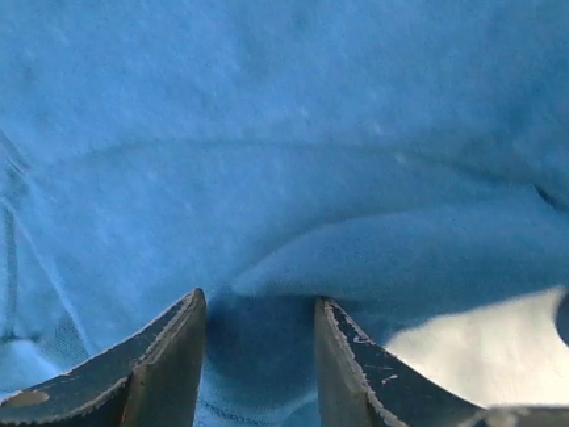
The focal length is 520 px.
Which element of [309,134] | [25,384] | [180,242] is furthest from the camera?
[25,384]

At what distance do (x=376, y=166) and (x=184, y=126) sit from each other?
63 millimetres

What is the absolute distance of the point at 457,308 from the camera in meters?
0.14

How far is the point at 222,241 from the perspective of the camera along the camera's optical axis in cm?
17.0

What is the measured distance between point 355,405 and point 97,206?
13.7 cm

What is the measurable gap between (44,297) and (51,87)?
84mm

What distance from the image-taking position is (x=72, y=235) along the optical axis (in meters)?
0.19

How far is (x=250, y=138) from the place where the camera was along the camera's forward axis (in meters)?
0.16

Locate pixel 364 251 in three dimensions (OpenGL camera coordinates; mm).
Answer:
(22, -11, -141)

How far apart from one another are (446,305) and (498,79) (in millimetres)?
61

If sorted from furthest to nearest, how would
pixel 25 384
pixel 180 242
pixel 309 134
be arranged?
pixel 25 384 → pixel 180 242 → pixel 309 134

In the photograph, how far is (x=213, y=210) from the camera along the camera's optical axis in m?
0.17

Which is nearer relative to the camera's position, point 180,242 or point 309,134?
point 309,134

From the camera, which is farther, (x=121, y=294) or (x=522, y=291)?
(x=121, y=294)

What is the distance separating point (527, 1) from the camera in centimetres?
12.5

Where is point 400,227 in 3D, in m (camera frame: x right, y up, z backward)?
(0.031, -0.004, -0.141)

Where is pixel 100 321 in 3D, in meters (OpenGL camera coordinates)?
(-0.069, -0.040, -0.189)

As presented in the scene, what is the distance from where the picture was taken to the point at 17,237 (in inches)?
7.87

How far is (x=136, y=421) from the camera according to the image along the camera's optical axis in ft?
0.26

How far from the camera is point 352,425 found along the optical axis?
0.07 metres

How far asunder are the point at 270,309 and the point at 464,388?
0.209 feet

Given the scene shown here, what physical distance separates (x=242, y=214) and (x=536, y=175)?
8.5 cm

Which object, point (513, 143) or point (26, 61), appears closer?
point (513, 143)
